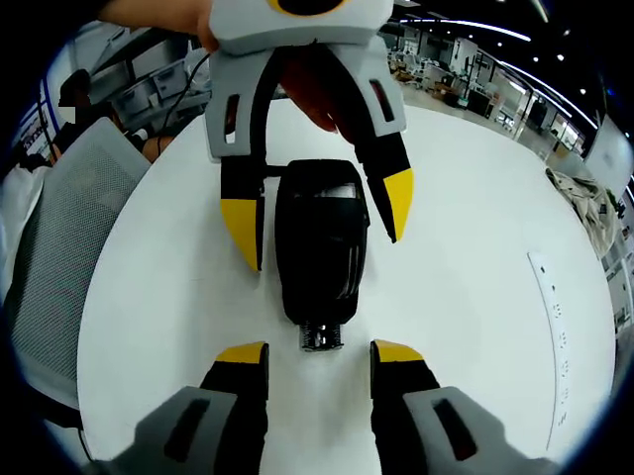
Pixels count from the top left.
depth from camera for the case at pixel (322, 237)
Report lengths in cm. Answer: It's about 9.0 cm away.
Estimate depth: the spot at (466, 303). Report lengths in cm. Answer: 14.5 cm, roughly.
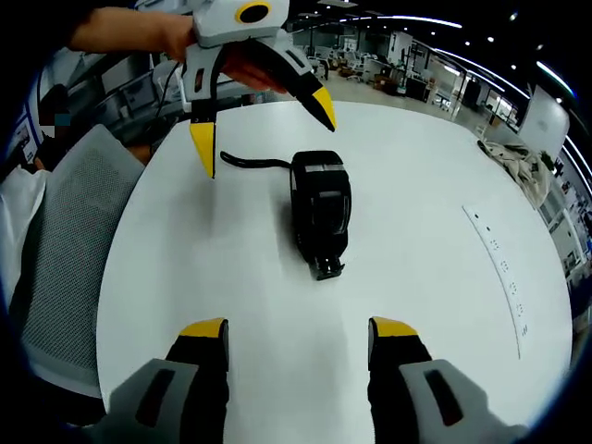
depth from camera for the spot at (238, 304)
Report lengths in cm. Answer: It's about 16.4 cm away.
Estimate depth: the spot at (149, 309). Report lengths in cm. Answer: 15.0 cm, roughly.
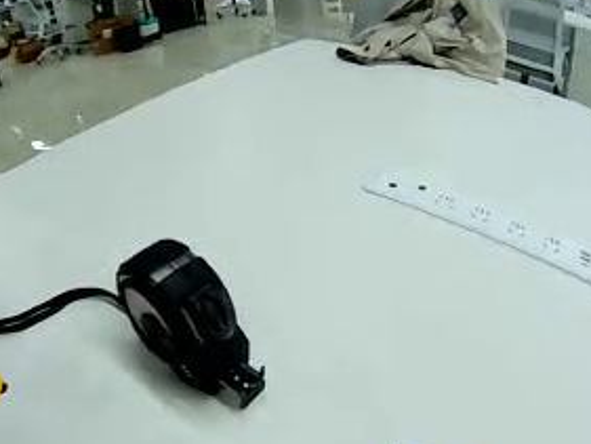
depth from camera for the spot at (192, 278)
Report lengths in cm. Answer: It's about 25.6 cm away.
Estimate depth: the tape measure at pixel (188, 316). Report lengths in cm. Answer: 24.7 cm, roughly.
